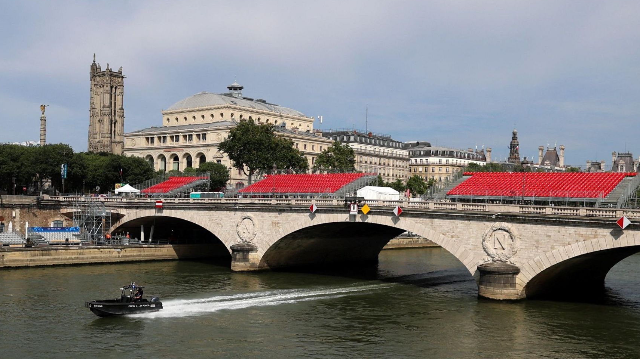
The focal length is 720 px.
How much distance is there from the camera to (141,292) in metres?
47.0

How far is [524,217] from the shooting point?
49379 mm

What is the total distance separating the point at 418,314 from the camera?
161 ft

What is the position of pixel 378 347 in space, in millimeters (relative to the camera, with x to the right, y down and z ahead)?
(3220, 9272, 39783)

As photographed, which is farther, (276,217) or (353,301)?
(276,217)

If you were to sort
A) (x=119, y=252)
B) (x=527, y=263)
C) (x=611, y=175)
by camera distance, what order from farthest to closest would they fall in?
(x=119, y=252)
(x=611, y=175)
(x=527, y=263)

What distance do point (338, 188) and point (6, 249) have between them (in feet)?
114

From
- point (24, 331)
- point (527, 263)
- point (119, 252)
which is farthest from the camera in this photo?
point (119, 252)

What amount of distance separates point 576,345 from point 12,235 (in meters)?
57.4

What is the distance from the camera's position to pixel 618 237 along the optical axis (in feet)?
148

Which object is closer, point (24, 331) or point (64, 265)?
point (24, 331)

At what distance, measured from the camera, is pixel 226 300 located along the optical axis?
51.9 m

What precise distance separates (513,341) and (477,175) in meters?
32.6

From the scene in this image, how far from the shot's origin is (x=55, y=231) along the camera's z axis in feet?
259

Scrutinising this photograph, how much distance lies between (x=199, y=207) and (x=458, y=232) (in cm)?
3103

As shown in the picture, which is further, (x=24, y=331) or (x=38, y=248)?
(x=38, y=248)

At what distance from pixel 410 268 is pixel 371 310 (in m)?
27.3

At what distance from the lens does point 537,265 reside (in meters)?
48.6

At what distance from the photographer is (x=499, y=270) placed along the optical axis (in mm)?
49824

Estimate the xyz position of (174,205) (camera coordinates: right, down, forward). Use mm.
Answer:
(-15654, 2828, 77079)

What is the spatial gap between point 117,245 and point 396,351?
44533mm

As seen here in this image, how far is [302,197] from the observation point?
7858cm

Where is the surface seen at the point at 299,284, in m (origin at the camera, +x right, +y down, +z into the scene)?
(-1.81, 9.01, 61.94)
